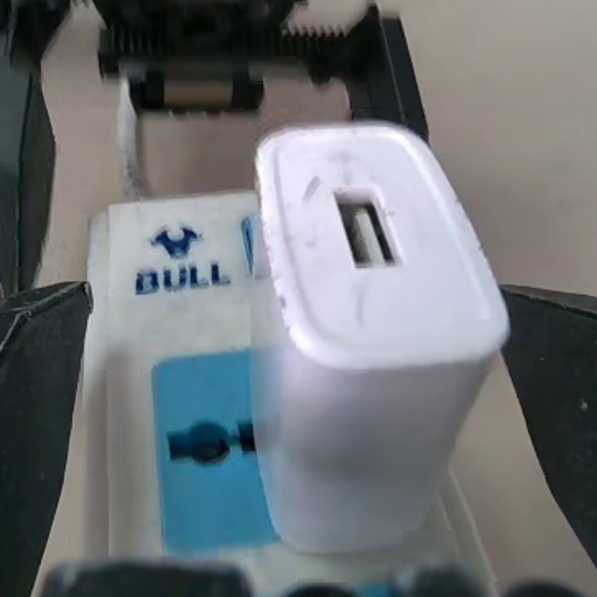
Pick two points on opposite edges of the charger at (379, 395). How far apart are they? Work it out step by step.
Physical size ≈ 6.0 cm
Edges: (379, 124), (379, 546)
Size in the image = 546 - 124 = 422 px
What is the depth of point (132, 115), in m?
0.20
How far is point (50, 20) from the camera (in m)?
0.15
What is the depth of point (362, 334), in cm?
7.0
